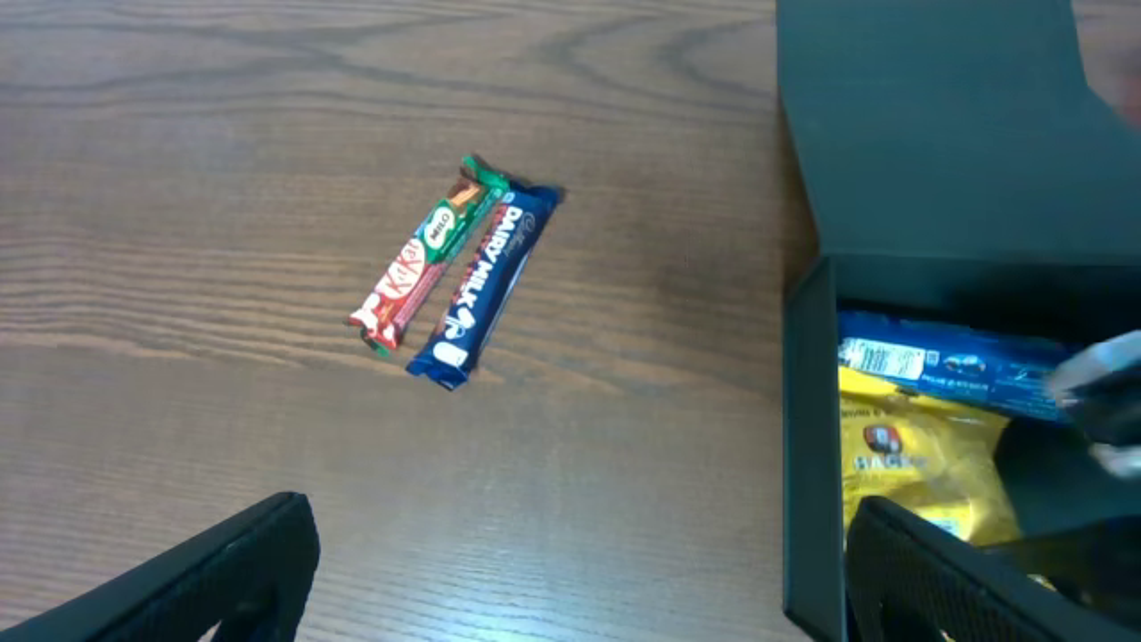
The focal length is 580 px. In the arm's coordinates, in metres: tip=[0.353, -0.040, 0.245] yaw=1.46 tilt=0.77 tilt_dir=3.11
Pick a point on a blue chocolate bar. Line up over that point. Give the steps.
Blue chocolate bar: at (446, 359)
Where the gripper would land: (605, 513)
Gap right in the picture ≈ -0.095 m
Gap up in the picture ≈ 0.088 m
Picture right, in the arm's axes = (cos(yaw), sin(yaw)) = (cos(1.46), sin(1.46)) = (0.111, 0.994)
Picture up, in the arm's axes = (-sin(yaw), cos(yaw)) = (-0.994, 0.111)
Move = gap right · picture right + gap up · picture up = -0.095 · (0.111, 0.994) + 0.088 · (-0.994, 0.111) = (-0.098, -0.085) m
New position = tip + move = (0.353, -0.040) + (-0.098, -0.085) = (0.255, -0.125) m
Distance to move = √((-0.098)² + (-0.085)²) = 0.130 m
Lined up already (within 0.02 m)? 0.130 ≥ 0.02, so no
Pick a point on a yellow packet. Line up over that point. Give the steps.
Yellow packet: at (917, 437)
Where the gripper would land: (605, 513)
Gap right in the picture ≈ 0.157 m
Gap up in the picture ≈ 0.038 m
Picture right, in the arm's axes = (cos(yaw), sin(yaw)) = (cos(1.46), sin(1.46)) = (0.111, 0.994)
Picture up, in the arm's axes = (-sin(yaw), cos(yaw)) = (-0.994, 0.111)
Move = gap right · picture right + gap up · picture up = 0.157 · (0.111, 0.994) + 0.038 · (-0.994, 0.111) = (-0.020, 0.160) m
New position = tip + move = (0.353, -0.040) + (-0.020, 0.160) = (0.333, 0.120) m
Distance to move = √((-0.020)² + 0.160²) = 0.161 m
Lined up already (within 0.02 m)? 0.161 ≥ 0.02, so no
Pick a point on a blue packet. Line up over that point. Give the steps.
Blue packet: at (965, 364)
Where the gripper would land: (605, 513)
Gap right in the picture ≈ 0.189 m
Gap up in the picture ≈ 0.076 m
Picture right, in the arm's axes = (cos(yaw), sin(yaw)) = (cos(1.46), sin(1.46)) = (0.111, 0.994)
Picture up, in the arm's axes = (-sin(yaw), cos(yaw)) = (-0.994, 0.111)
Move = gap right · picture right + gap up · picture up = 0.189 · (0.111, 0.994) + 0.076 · (-0.994, 0.111) = (-0.055, 0.196) m
New position = tip + move = (0.353, -0.040) + (-0.055, 0.196) = (0.298, 0.156) m
Distance to move = √((-0.055)² + 0.196²) = 0.204 m
Lined up already (within 0.02 m)? 0.204 ≥ 0.02, so no
